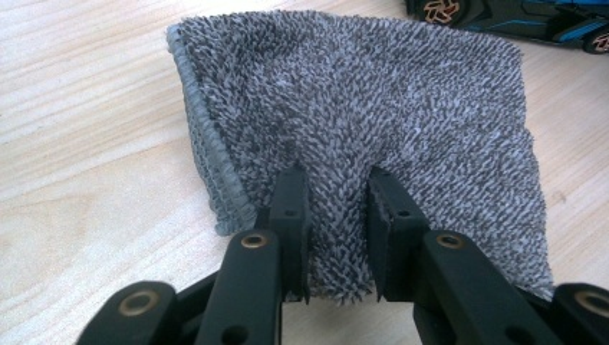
| estimated depth of point (x=401, y=260) | 7 cm. |
| point (x=79, y=209) depth | 12 cm. |
| distance point (x=509, y=16) to point (x=72, y=236) | 22 cm. |
| depth at point (x=180, y=276) | 11 cm. |
| depth of point (x=231, y=302) | 5 cm. |
